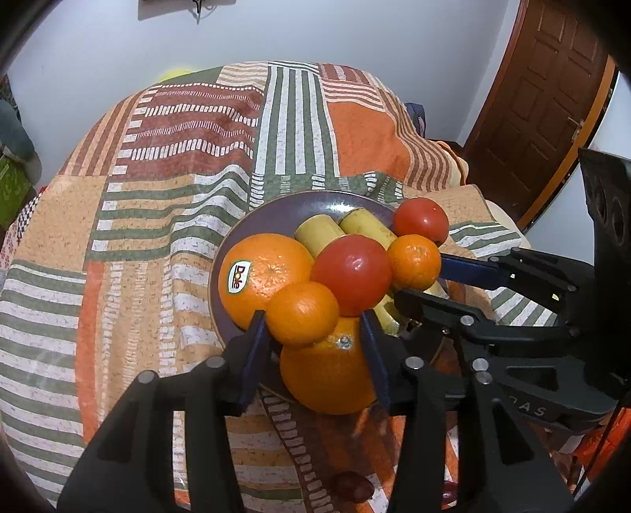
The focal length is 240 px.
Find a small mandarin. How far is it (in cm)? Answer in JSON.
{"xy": [302, 314], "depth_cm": 10.0}
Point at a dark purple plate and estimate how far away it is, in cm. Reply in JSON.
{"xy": [276, 209], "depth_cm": 22.4}
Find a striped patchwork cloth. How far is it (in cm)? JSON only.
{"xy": [197, 158], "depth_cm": 23.2}
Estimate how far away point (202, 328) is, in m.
0.142
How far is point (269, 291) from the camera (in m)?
0.132
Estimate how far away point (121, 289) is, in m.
0.167
